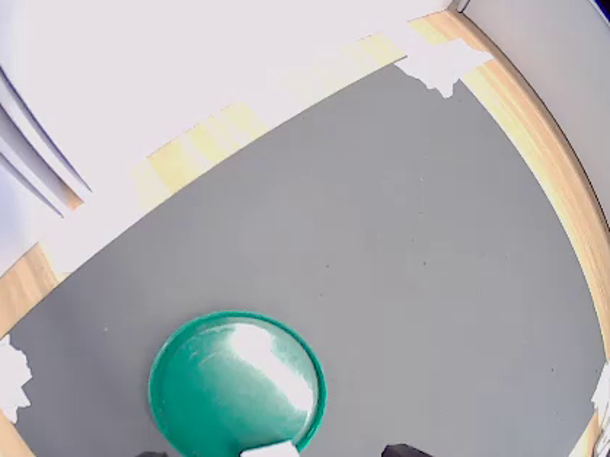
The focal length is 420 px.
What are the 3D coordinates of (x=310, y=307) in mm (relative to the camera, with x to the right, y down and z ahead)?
(3, 39, 203)

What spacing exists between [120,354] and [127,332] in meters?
0.012

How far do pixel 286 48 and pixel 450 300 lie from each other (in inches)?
6.62

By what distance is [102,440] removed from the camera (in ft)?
0.535

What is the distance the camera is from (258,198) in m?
0.213

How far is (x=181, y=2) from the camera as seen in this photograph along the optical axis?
0.400 ft

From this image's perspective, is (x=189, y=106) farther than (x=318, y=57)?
No

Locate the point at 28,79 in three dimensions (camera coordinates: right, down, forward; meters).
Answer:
(-0.087, -0.050, 0.092)

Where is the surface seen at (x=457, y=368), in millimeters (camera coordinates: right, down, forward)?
(90, 79, 206)

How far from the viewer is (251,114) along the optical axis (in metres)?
0.226

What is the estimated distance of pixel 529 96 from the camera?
0.932 feet

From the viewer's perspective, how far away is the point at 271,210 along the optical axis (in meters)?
0.213

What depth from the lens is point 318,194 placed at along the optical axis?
0.219m

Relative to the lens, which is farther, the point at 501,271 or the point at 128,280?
the point at 501,271

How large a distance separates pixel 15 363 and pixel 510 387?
30.5cm

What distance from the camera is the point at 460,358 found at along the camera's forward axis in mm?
208

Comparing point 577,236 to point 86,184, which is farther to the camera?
point 577,236

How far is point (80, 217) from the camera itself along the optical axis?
19.4 centimetres

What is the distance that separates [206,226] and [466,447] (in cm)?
20.5

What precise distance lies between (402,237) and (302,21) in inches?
5.15

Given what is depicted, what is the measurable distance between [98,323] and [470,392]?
0.695 ft

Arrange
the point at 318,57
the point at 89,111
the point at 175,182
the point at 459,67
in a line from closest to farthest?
the point at 89,111, the point at 175,182, the point at 318,57, the point at 459,67

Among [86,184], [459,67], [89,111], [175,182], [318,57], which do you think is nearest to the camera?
[89,111]
